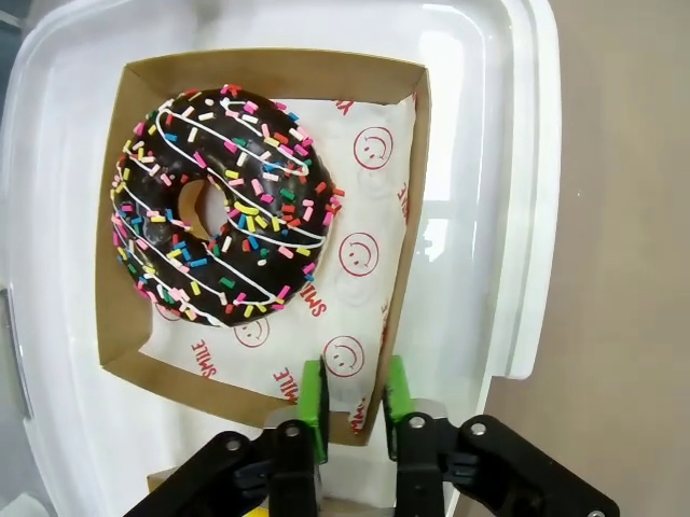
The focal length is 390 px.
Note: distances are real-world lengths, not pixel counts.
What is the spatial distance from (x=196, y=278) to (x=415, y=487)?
10.1 centimetres

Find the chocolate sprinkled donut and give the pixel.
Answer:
(220, 205)

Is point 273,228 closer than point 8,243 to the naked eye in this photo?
Yes

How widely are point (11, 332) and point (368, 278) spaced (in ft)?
0.785

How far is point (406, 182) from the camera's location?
6.05 inches

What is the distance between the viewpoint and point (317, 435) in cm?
10.6

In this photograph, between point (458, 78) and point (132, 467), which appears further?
point (132, 467)

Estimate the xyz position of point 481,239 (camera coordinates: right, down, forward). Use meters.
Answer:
(0.054, -0.009, 0.147)

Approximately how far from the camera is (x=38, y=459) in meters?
0.211

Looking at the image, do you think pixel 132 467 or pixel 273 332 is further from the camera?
pixel 132 467

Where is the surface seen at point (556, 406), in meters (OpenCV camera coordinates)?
(0.102, 0.069, 0.160)

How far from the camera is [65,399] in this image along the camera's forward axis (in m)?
0.213

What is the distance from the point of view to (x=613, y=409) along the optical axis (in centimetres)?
15.5

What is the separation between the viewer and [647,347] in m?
0.149

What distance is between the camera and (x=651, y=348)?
0.149m

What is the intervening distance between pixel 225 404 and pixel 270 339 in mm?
36

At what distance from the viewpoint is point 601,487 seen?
0.161 meters

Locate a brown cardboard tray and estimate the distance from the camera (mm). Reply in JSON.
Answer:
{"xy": [268, 63], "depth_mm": 133}

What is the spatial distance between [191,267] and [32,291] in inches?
6.72
